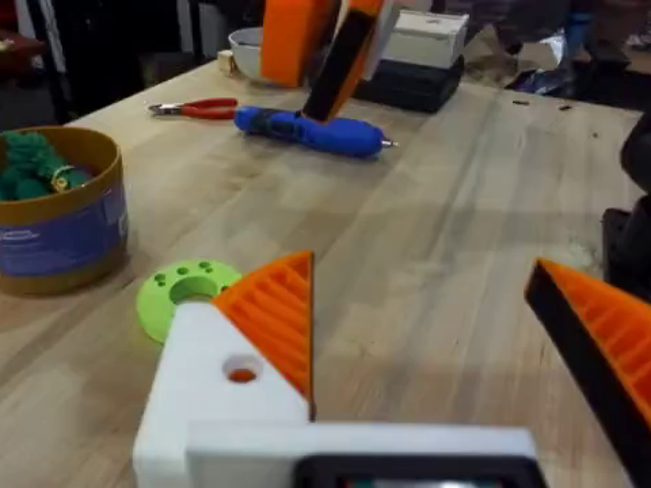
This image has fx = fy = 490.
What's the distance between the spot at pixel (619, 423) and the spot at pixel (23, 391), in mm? About 348 millimeters.
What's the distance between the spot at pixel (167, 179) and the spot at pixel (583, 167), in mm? About 535 millimeters.
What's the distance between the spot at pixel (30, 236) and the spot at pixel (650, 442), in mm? About 385 millimeters.
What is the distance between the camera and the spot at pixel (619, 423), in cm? Maybe 15.0 centimeters.
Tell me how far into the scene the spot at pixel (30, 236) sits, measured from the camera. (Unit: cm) Its depth is about 36.0 centimeters.
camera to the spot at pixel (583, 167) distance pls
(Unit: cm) Approximately 66.8 centimeters.
